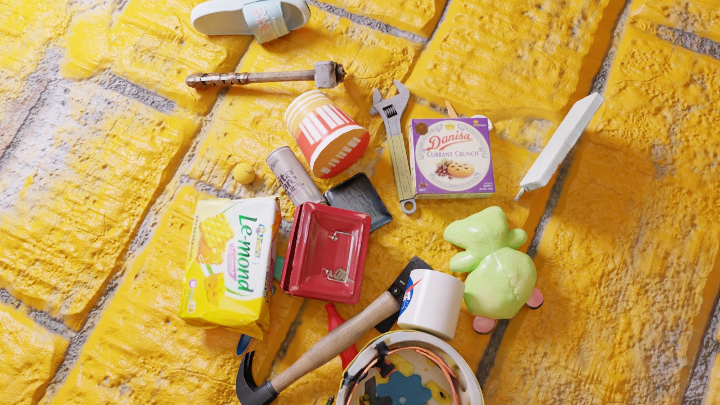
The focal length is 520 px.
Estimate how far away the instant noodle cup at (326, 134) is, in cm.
94.6
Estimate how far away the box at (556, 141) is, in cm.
90.5
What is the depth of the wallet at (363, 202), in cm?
94.8
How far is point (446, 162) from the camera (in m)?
0.922
